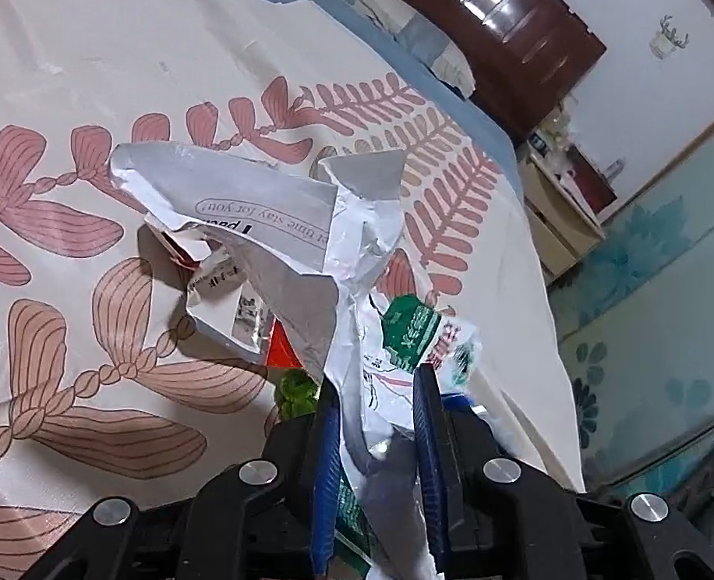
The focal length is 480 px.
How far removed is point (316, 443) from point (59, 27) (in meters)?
0.441

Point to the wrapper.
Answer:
(291, 252)

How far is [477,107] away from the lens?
1.659 meters

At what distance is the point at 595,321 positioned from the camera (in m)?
1.642

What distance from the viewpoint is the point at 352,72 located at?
0.863 m

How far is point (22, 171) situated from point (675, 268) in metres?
1.788

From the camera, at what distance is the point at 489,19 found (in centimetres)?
169.9

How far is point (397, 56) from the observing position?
131.4cm

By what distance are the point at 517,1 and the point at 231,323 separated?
199.9 cm

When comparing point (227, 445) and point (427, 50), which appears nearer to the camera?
point (227, 445)

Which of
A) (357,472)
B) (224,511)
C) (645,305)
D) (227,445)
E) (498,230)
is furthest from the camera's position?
(645,305)

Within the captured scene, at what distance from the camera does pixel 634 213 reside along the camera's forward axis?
6.288 feet

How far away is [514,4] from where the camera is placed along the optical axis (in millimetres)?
1672

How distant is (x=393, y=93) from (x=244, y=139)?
0.588m

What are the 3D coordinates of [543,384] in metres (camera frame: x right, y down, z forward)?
(0.202, 0.104, 0.489)

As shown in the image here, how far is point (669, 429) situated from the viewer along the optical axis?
1.032m

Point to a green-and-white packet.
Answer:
[424,334]

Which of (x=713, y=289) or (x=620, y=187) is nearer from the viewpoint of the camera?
(x=713, y=289)

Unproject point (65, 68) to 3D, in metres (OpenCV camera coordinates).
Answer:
(-0.234, -0.172, 0.302)
